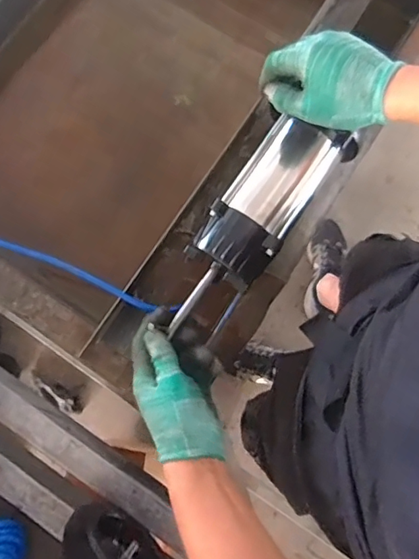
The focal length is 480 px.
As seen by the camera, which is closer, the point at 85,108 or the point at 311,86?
the point at 311,86

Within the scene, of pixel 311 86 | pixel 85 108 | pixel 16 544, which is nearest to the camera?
pixel 311 86

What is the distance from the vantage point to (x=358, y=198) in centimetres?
142.6

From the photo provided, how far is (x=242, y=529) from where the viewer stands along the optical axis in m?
0.439

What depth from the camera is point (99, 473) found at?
572mm

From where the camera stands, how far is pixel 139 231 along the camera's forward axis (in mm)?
831

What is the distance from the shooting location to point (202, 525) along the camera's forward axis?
42.7cm

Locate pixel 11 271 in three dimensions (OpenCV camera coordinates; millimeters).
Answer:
(-246, -14, 591)

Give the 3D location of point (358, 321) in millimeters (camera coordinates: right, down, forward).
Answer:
(141, 35, 484)

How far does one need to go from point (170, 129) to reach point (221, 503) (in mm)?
572

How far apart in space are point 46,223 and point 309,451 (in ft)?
1.781

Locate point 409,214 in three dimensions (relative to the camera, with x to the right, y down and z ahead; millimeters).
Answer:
(589, -207, 1456)

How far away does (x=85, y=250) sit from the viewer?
32.36 inches

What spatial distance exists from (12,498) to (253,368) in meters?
0.810

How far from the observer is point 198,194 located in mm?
609

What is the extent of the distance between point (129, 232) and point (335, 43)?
49.0 centimetres

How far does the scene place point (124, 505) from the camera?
0.576 m

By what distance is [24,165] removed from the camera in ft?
2.593

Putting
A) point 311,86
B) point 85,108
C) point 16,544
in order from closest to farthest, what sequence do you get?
point 311,86 < point 16,544 < point 85,108

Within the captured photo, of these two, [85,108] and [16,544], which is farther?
[85,108]

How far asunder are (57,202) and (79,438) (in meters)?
0.403

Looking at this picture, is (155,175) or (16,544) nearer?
(16,544)

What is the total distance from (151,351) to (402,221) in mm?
1174
